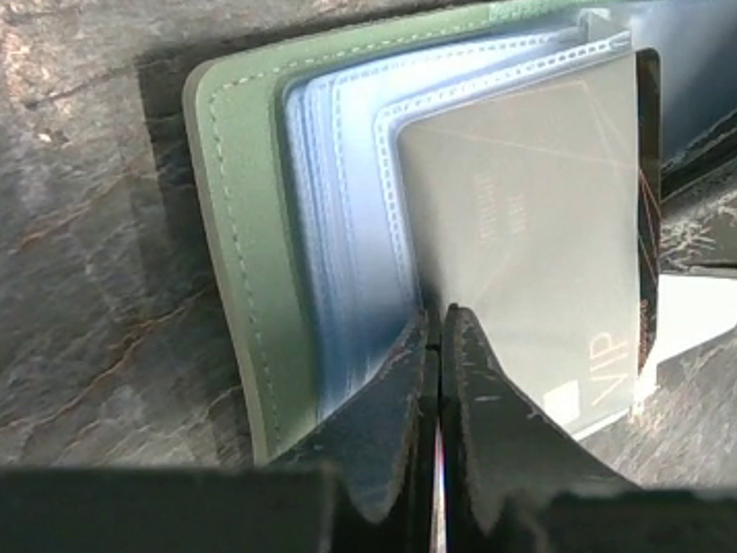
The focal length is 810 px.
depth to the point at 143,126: 11.3 centimeters
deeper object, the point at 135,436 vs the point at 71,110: the point at 135,436
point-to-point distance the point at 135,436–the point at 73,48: 5.8 centimeters
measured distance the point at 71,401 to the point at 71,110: 4.1 centimeters
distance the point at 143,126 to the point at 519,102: 6.4 centimeters
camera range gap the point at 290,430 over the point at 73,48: 3.2 centimeters
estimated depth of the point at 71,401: 12.0 centimeters
